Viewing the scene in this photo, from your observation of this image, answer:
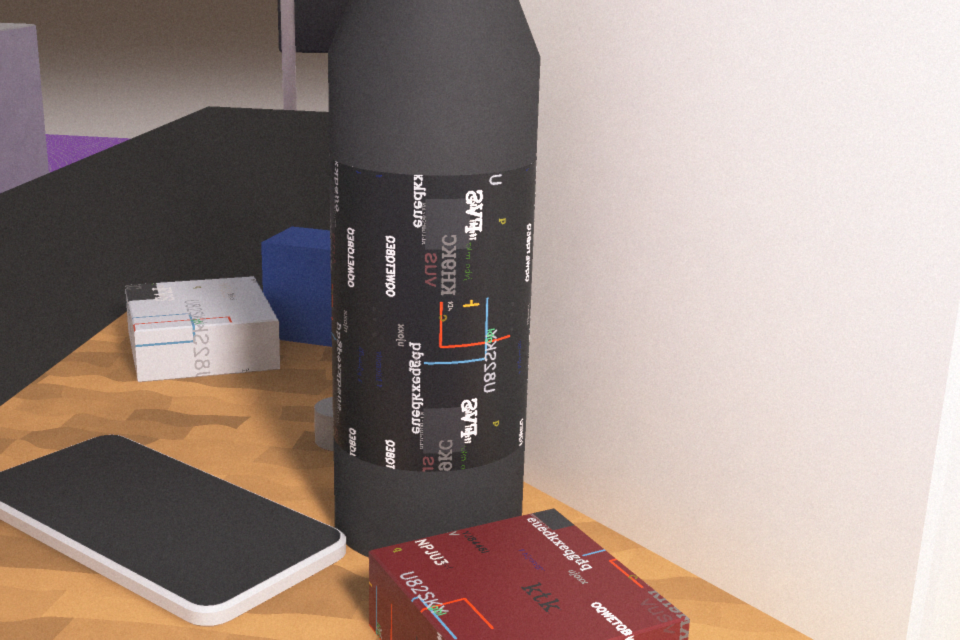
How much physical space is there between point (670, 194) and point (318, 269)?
28.9cm

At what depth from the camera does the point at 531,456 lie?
52.0cm

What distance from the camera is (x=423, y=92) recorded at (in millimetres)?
400

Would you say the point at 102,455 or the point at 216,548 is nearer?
the point at 216,548

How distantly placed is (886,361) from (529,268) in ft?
0.438

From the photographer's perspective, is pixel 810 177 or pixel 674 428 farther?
pixel 674 428

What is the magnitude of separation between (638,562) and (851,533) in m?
0.094

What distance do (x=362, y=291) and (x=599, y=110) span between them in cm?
11.2

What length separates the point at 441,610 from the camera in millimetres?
373

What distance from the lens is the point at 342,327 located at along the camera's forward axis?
44.3 cm

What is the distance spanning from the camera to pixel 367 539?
46.0 cm

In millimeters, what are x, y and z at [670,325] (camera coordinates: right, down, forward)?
(70, 2, 442)

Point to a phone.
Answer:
(166,528)

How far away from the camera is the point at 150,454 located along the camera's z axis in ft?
1.723

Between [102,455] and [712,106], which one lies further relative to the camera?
[102,455]

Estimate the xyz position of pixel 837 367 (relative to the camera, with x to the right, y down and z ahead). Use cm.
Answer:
(11.5, 1.5, 38.9)

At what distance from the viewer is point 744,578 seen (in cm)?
43.7

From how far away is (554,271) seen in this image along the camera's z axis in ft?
1.597
